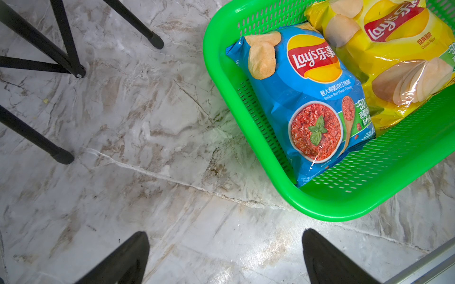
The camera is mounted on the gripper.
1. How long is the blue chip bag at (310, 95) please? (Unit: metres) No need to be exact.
about 0.18 m
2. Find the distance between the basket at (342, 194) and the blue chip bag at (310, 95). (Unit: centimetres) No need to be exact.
about 11 cm
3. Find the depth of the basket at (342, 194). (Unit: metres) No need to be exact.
about 0.17 m
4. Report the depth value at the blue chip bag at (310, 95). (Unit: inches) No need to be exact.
about 7 in
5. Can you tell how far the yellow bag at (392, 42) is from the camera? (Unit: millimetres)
about 198 mm
